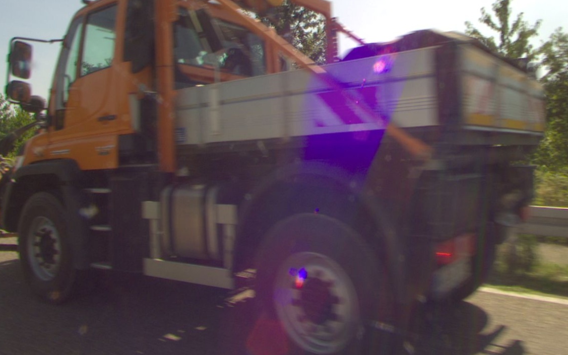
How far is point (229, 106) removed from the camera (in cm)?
348

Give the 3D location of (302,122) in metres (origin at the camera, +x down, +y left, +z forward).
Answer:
(-0.33, -0.12, 3.05)

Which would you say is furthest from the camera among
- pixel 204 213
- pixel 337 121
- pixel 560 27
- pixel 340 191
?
pixel 560 27

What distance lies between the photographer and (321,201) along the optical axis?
137 inches

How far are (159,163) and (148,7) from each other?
4.02ft

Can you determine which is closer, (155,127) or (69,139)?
(155,127)

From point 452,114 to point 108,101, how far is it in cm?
315

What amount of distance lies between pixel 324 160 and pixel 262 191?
2.13 feet

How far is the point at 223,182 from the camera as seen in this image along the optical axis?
3830 millimetres

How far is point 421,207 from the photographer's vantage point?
10.2 ft

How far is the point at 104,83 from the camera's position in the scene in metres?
4.50

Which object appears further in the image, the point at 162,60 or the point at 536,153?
the point at 536,153

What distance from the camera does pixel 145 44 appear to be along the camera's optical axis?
13.5 feet

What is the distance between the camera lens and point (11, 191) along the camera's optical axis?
5.27 m

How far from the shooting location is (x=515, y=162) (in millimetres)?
3496

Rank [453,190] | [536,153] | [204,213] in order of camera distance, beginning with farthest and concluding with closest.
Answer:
[536,153], [204,213], [453,190]

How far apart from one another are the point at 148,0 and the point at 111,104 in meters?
0.93

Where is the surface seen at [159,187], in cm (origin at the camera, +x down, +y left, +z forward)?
(7, 101, 420)

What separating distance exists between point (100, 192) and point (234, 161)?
1185 millimetres

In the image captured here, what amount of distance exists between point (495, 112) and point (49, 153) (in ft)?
13.7

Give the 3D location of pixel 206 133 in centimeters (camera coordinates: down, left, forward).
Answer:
(-31, 54, 360)

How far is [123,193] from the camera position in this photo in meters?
4.25

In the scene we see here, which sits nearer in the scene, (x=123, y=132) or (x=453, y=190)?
(x=453, y=190)
